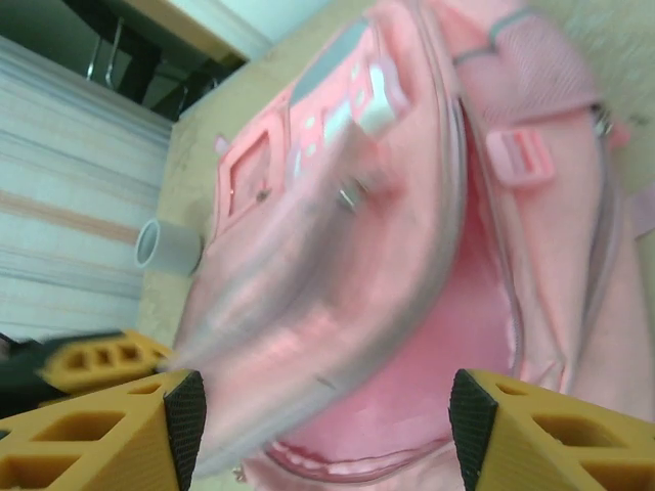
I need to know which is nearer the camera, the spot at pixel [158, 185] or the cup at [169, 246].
cup at [169, 246]
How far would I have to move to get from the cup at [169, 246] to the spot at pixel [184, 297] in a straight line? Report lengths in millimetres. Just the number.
92
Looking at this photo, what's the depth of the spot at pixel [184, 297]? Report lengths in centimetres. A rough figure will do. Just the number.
63
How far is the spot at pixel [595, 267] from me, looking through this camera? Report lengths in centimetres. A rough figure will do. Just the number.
21
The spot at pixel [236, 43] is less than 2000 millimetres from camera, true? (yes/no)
yes
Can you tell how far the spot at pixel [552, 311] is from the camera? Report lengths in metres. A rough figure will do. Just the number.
0.20
